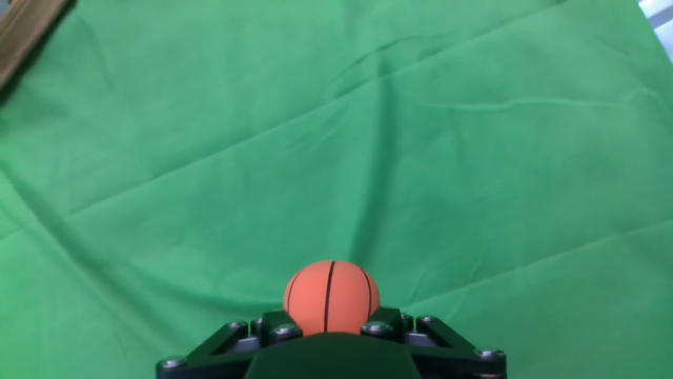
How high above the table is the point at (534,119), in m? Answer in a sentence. It's 0.000 m up.
